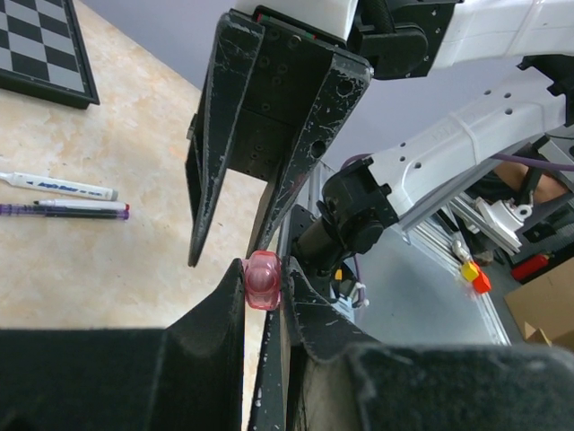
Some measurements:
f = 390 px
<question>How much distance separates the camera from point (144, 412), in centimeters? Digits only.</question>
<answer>3.1</answer>
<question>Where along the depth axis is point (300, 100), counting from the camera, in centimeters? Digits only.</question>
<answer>21.0</answer>
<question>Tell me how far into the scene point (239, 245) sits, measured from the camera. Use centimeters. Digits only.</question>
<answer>47.3</answer>
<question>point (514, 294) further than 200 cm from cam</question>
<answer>yes</answer>
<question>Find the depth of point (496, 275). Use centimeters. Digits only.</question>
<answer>381.8</answer>
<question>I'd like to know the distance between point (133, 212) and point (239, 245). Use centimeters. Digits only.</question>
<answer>13.4</answer>
